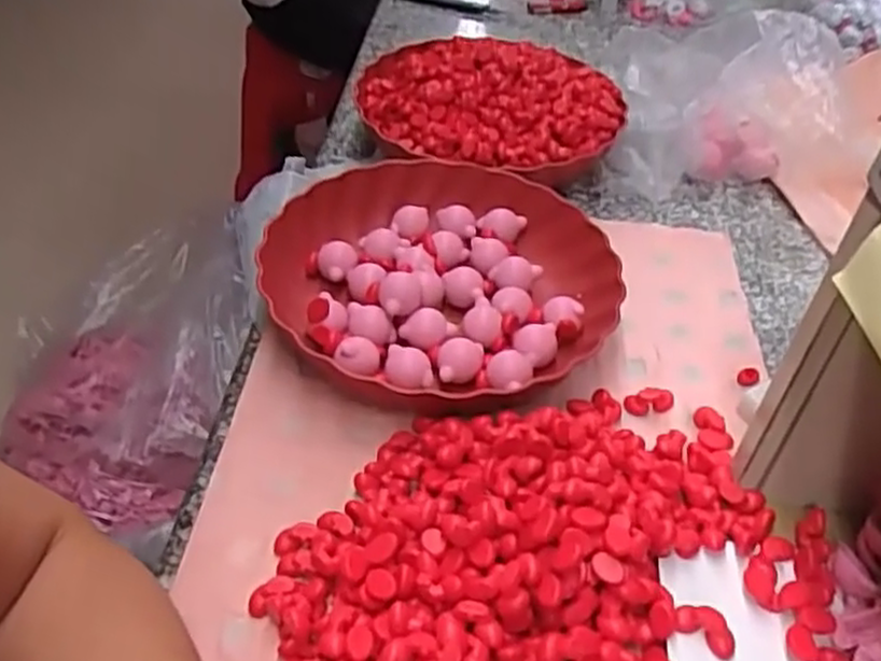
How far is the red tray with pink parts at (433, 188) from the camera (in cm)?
57.1
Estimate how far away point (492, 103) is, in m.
0.696
